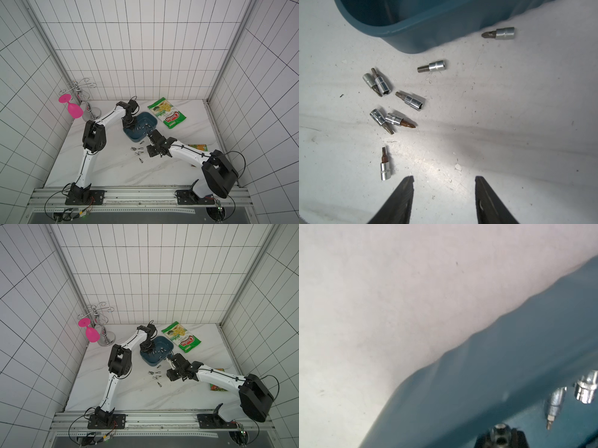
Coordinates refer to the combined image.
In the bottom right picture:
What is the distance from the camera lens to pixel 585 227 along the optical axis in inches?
2.93

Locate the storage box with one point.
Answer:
(572, 319)

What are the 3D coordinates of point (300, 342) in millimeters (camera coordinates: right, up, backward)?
(-68, -2, -113)

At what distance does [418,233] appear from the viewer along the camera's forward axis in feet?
0.28

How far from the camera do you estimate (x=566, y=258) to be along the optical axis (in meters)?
0.08

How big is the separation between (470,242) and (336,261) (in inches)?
2.22

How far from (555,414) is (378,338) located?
115 mm

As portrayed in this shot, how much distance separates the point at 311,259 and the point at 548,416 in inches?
5.77

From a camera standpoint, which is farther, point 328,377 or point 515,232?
point 328,377

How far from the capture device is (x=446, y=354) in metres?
0.11

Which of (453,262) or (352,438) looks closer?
(453,262)

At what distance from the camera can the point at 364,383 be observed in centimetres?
12.3

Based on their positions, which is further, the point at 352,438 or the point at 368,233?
the point at 352,438

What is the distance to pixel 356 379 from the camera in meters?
0.12

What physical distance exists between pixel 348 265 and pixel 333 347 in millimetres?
41

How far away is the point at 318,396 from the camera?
12.9cm

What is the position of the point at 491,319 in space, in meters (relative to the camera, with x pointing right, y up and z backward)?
(0.022, 0.008, -0.097)

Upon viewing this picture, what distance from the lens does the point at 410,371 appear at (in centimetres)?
11.7
